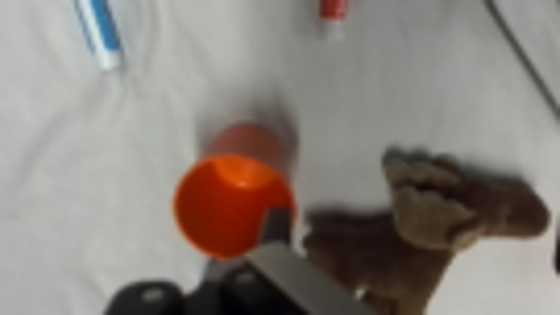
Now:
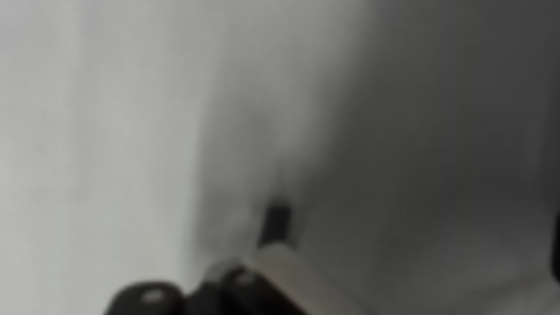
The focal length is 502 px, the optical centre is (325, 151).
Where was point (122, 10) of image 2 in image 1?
out of view
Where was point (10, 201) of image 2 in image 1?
out of view
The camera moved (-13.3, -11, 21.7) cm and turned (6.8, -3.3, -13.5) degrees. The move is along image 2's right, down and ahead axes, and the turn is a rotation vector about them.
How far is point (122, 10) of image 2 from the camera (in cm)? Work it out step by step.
Match in image 1: out of view, so can't triangulate
Estimated depth ~ 13.6 cm
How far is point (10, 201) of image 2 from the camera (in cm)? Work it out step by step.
Match in image 1: out of view, so can't triangulate
Estimated depth ~ 15.6 cm
